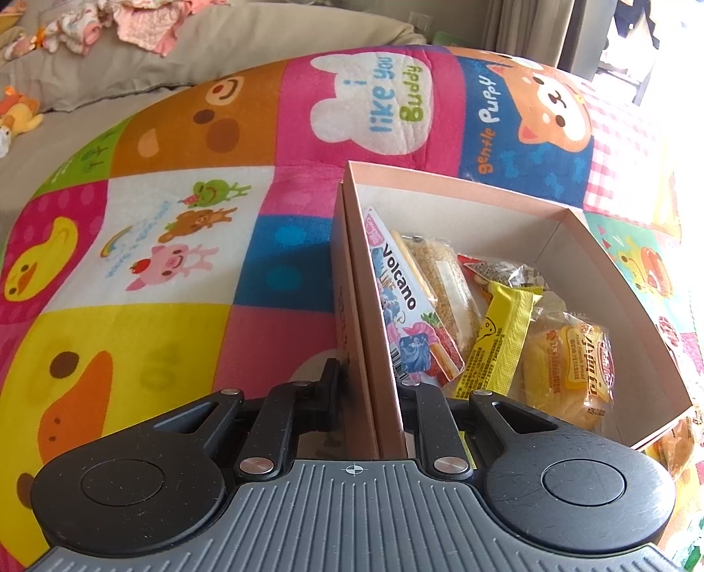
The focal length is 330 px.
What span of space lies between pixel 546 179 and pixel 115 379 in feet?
1.51

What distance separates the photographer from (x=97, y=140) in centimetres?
28.6

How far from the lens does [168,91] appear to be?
70.7 cm

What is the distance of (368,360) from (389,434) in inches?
1.11

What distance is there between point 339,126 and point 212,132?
5.21 inches

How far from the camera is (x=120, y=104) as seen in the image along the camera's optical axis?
2.137 feet

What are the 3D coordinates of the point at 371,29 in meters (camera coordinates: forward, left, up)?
(0.697, -0.037, 0.712)

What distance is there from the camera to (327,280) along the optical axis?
207 millimetres

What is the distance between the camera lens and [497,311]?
17.2 centimetres

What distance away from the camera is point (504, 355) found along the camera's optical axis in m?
0.16

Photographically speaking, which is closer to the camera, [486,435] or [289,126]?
[486,435]

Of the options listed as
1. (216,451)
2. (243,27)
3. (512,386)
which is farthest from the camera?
(243,27)

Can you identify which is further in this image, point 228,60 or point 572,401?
point 228,60

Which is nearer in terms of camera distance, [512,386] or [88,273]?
[512,386]

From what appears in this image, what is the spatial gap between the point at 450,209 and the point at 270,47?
82.2 cm

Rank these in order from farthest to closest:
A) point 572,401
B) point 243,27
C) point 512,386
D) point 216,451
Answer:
point 243,27 → point 512,386 → point 572,401 → point 216,451

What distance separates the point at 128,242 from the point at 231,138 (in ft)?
0.48

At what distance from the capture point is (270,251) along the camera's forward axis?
0.732 feet

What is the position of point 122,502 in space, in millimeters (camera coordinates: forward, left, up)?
(40, 44, -40)

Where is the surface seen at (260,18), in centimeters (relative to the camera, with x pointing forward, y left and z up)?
(64.8, 26.5, 74.6)

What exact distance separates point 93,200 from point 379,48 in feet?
1.27

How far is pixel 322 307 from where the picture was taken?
0.627ft

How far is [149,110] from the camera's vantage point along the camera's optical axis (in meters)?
0.29
